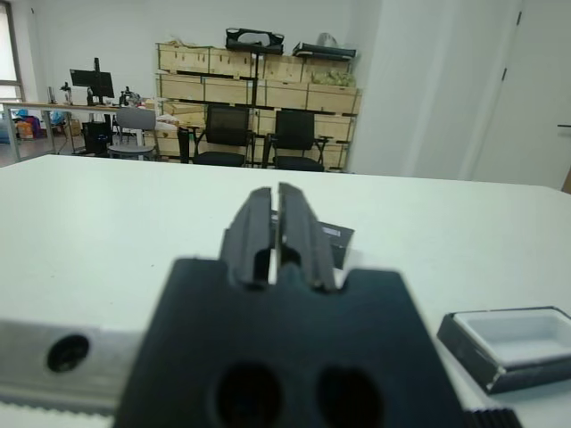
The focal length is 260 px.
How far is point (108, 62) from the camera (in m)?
2.985
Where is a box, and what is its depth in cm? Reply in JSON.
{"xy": [512, 349], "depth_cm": 15.1}
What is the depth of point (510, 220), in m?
0.419
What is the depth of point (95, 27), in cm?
286.3
